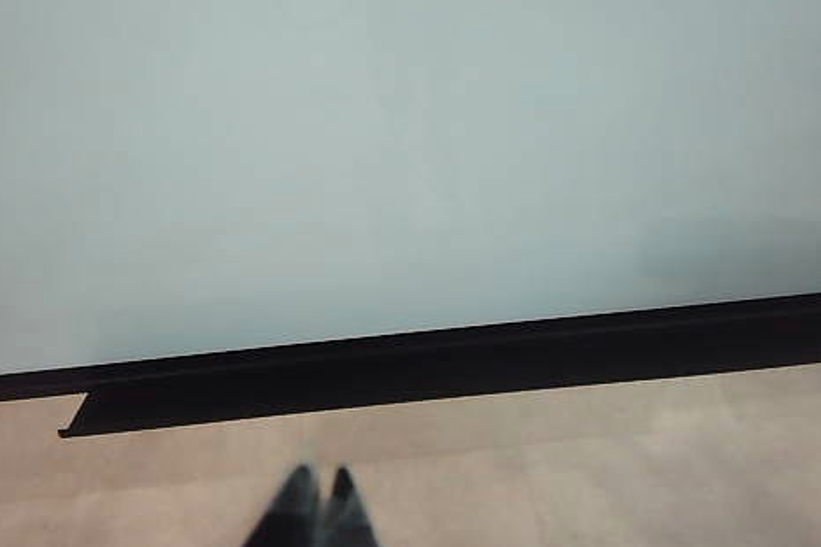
From the viewpoint of this photo, the whiteboard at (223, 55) is forty-one centimetres away.
To reach the whiteboard, the hand has to go left.
